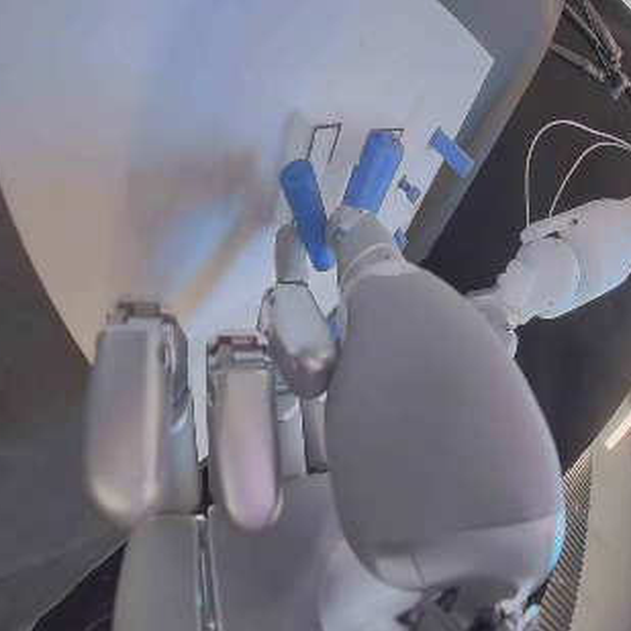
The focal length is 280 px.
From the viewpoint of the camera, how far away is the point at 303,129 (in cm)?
12.1

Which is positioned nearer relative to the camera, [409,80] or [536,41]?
[409,80]

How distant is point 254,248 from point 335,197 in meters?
0.052

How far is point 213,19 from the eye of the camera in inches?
2.46

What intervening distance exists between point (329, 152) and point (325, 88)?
0.083ft

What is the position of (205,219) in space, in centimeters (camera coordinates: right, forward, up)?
(-4.9, 11.4, 3.3)

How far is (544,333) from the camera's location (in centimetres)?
69.5

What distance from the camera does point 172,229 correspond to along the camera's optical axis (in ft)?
0.342

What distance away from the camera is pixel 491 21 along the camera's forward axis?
16.0 cm

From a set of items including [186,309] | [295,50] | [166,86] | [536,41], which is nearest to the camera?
[166,86]

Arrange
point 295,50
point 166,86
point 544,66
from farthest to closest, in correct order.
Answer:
point 544,66
point 295,50
point 166,86

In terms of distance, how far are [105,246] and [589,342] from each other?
42.85 inches

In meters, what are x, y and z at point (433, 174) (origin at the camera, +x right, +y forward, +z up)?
(0.149, 0.312, 0.146)

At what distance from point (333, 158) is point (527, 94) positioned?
689 mm

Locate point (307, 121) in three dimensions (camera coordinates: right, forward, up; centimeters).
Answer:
(-0.5, 11.9, 7.4)

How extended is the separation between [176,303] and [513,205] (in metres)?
0.749

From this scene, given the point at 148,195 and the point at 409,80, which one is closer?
the point at 148,195

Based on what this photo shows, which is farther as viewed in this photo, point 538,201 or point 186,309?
point 538,201

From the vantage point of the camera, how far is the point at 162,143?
3.09 inches

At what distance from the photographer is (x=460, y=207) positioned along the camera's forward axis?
657 millimetres

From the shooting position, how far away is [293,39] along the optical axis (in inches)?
3.34

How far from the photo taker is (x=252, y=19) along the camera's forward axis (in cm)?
7.0

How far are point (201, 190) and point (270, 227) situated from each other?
5.4cm
